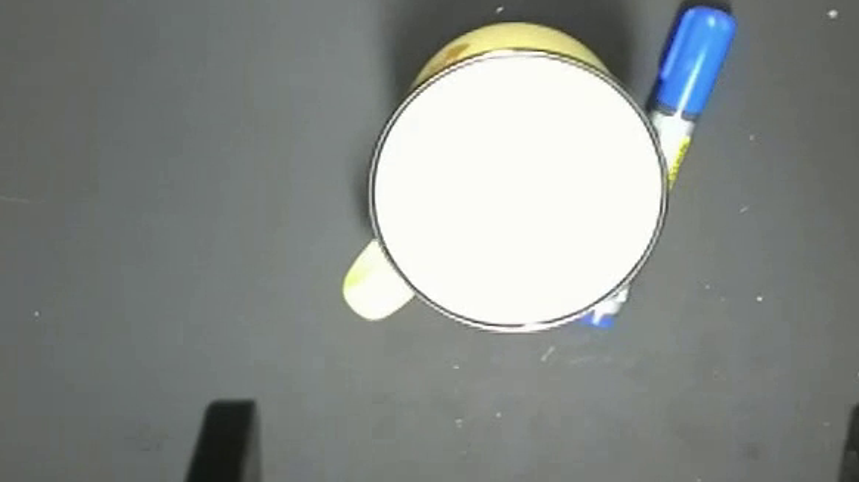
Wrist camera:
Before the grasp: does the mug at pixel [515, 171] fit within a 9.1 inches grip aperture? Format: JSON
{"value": true}
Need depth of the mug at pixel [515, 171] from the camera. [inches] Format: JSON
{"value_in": 13.9}
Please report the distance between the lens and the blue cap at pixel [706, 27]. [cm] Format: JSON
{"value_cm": 39.9}
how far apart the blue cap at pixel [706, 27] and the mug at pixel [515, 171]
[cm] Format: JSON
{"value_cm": 10.8}
